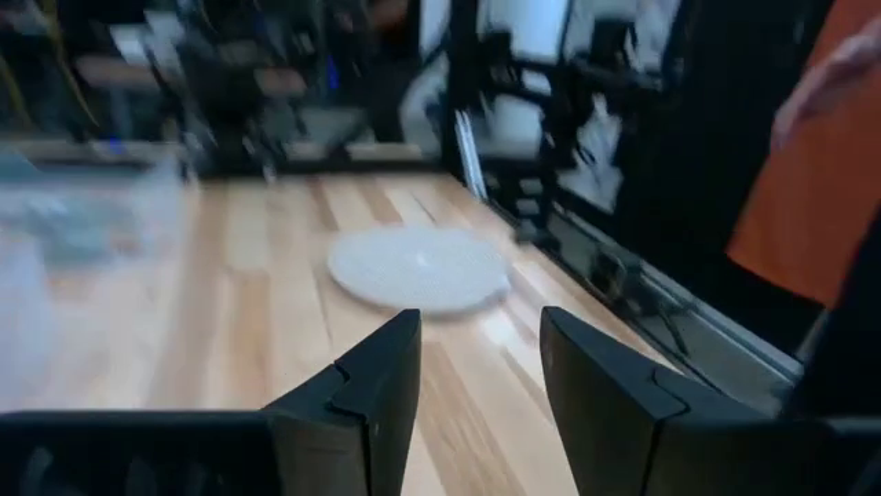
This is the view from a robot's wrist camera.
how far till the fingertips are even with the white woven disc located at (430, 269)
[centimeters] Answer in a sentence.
Along the gripper's pointing direction, the white woven disc located at (430, 269) lies ahead of the fingertips by 34.9 cm.

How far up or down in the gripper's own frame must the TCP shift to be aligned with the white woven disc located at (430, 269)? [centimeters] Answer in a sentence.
For the arm to point straight at the white woven disc located at (430, 269), its up/down shift in the tool frame is 12.6 cm down.

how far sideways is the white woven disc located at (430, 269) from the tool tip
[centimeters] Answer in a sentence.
In the left-right direction, the white woven disc located at (430, 269) is displaced from the claw by 2.6 cm to the left.

